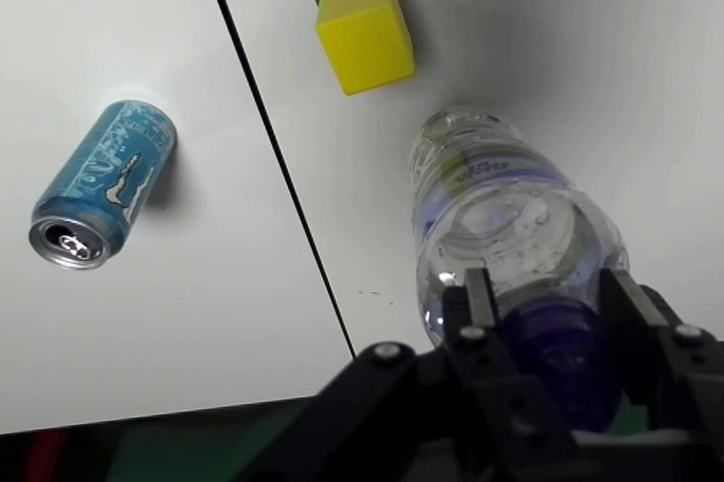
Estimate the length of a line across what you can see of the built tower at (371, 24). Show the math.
Physical span ≈ 5.4 cm
Edges: (319, 39), (404, 16)
Apparent span = √((404 − 319)² + (39 − 16)²) = 88 px
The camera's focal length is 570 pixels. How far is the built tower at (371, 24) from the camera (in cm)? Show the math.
Distance = focal length × physical span ÷ apparent span = 570 × 5.4 ÷ 88 = 35.0 cm
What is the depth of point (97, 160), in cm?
45.1
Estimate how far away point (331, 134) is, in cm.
56.6
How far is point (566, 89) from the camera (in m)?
0.550
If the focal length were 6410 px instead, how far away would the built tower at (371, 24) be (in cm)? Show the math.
Distance = focal length × physical span ÷ apparent span = 6410 × 5.4 ÷ 88 = 393.3 cm
